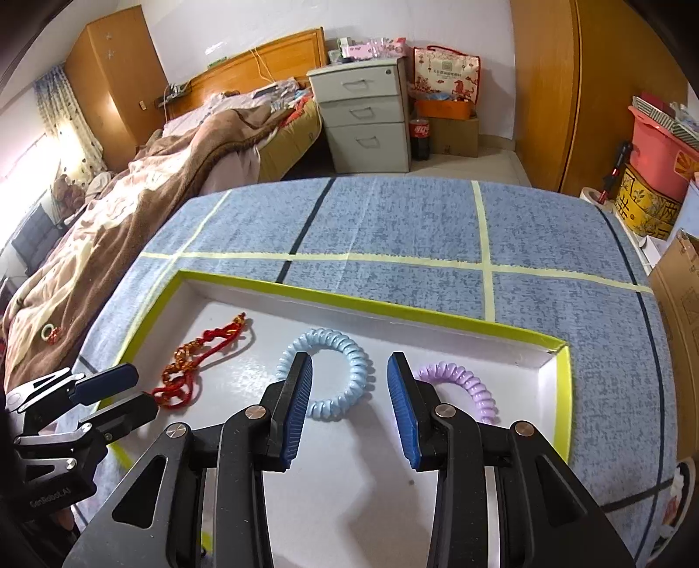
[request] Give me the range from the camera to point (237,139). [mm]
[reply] Approx. 728 mm.
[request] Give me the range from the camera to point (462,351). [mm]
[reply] Approx. 135 mm.
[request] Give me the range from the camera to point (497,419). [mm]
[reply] Approx. 115 mm.
